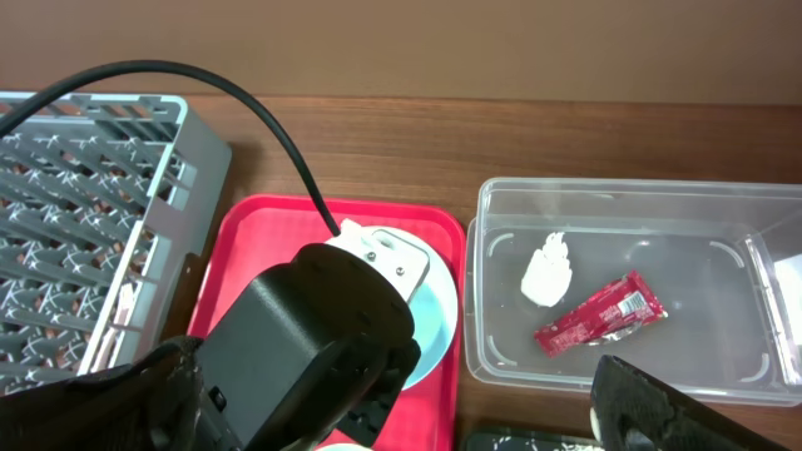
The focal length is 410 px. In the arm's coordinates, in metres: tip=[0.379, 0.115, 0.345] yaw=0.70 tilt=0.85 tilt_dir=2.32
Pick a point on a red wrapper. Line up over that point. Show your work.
Red wrapper: pixel (624, 305)
Going straight down, the gripper lands at: (421, 399)
Gap right in the picture ≈ 0.212 m
Gap up in the picture ≈ 0.088 m
Picture right, in the arm's axes = (cos(yaw), sin(yaw)) = (cos(0.70), sin(0.70)) = (0.765, 0.644)
Picture up, in the arm's axes = (-sin(yaw), cos(yaw)) = (-0.644, 0.765)
Move = gap right × picture right + gap up × picture up = 0.212 × (0.765, 0.644) + 0.088 × (-0.644, 0.765) = (0.106, 0.204) m
New position = tip + move = (0.379, 0.115) + (0.106, 0.204) = (0.485, 0.319) m
Distance to move = √(0.106² + 0.204²) = 0.230 m
Lined up before moving (within 0.02 m)? 0.230 ≥ 0.02, so no
